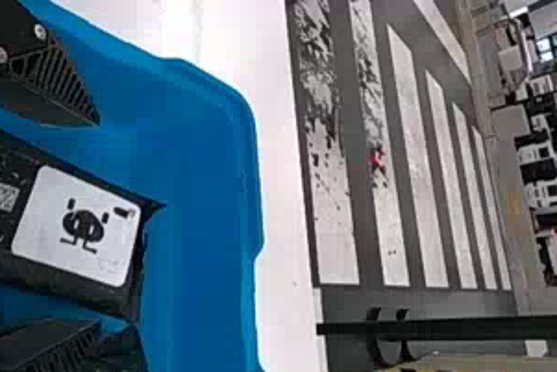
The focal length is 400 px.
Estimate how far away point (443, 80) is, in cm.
437.0
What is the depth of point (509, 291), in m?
4.904
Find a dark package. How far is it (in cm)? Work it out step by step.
Location: (21, 223)
Edges: (12, 283), (44, 154)
Size in pixels = √((44 − 12)² + (283 − 154)²) = 133 px
Physical size ≈ 7.1 cm
Distance = focal length × physical size / size in pixels = 400 × 7.1 / 133 = 21.4 cm
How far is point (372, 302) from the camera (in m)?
2.209
